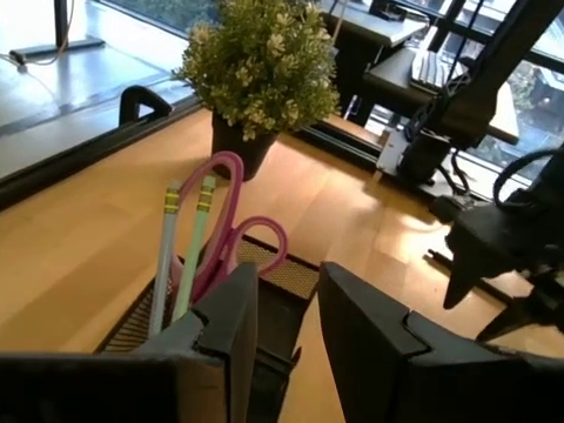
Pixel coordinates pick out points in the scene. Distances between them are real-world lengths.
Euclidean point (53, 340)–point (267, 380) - 0.16 m.
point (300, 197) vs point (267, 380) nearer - Point (267, 380).
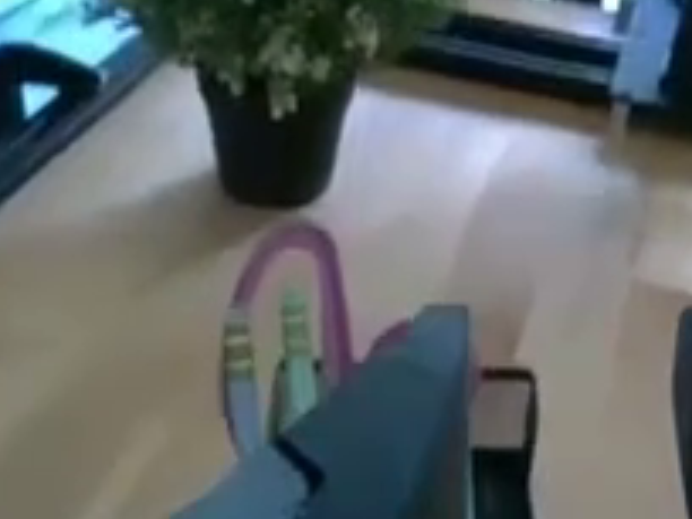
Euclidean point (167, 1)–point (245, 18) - 0.04 m.
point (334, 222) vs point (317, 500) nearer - Point (317, 500).
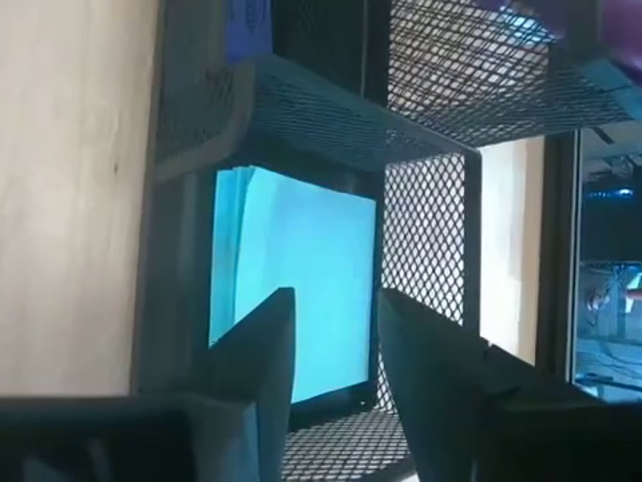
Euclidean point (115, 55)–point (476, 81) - 0.10 m.
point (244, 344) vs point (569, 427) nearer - Point (569, 427).
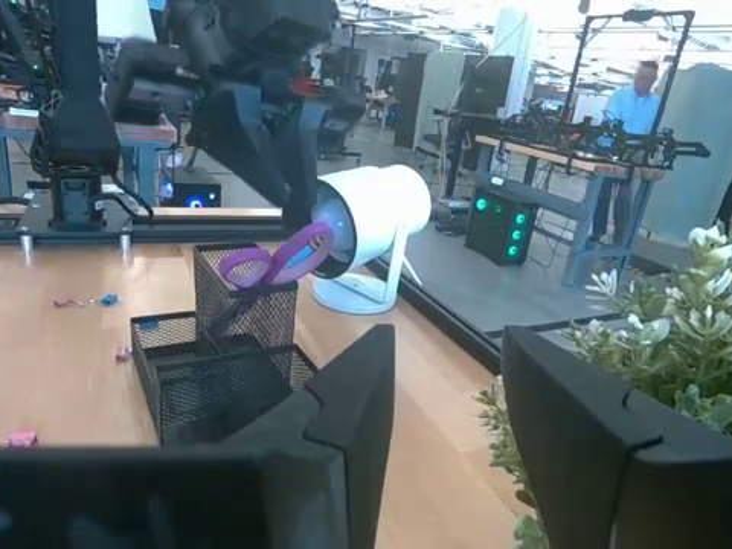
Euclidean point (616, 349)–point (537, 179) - 3.88 m.
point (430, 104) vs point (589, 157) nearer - Point (589, 157).
